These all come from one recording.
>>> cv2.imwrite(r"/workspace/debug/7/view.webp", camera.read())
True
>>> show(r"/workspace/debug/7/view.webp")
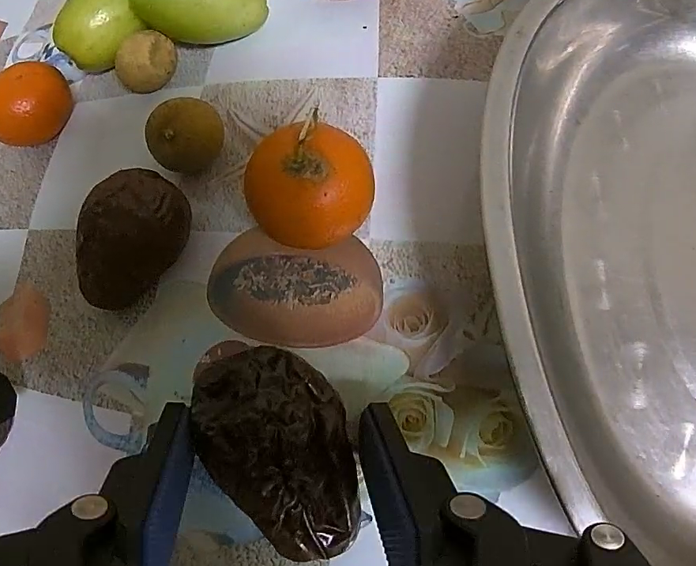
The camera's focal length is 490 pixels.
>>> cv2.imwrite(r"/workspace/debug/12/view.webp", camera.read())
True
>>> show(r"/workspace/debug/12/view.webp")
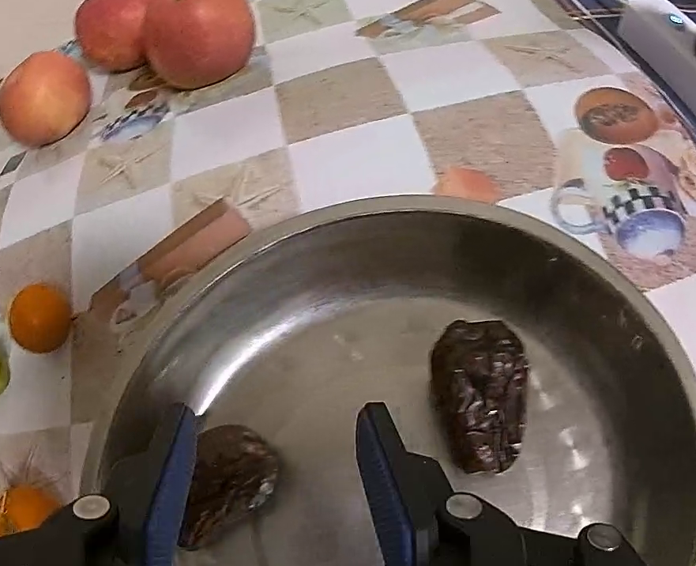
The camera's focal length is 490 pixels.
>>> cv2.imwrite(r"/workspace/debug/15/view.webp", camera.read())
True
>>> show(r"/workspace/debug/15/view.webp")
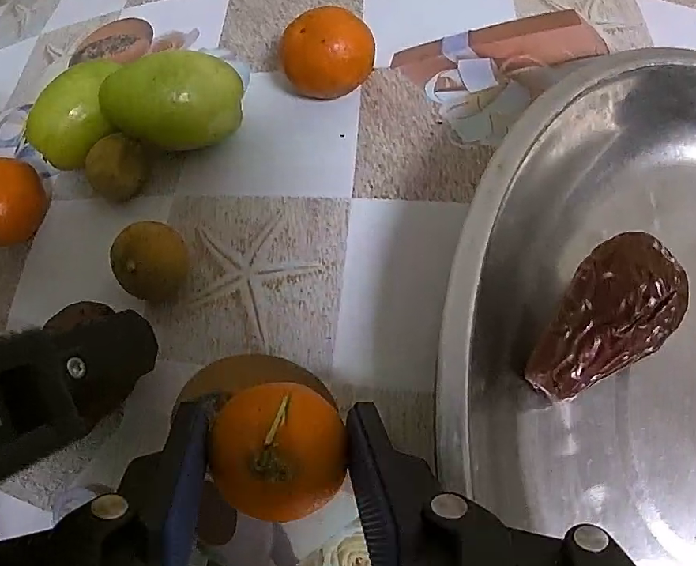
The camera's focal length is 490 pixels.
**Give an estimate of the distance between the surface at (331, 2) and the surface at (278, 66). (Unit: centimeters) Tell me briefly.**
That's roughly 4.3 centimetres.

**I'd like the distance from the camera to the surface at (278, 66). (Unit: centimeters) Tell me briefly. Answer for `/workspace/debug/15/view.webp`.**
It's about 18.8 centimetres away.

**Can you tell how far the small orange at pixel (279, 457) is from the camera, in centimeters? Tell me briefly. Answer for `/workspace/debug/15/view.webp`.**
Roughly 10.3 centimetres.

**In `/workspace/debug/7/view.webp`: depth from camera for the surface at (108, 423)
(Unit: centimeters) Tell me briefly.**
The camera is 13.5 centimetres from the surface at (108, 423).

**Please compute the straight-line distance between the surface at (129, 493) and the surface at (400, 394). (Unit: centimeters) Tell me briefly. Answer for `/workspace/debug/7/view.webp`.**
It comes to 7.7 centimetres.

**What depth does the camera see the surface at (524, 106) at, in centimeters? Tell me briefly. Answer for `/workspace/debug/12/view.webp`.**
Its depth is about 23.6 centimetres.

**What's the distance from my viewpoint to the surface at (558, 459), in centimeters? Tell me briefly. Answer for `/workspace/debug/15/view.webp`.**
The surface at (558, 459) sits about 12.3 centimetres away.

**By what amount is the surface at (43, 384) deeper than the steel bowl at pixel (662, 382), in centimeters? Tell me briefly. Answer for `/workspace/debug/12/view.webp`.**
The surface at (43, 384) is farther by 6.4 centimetres.

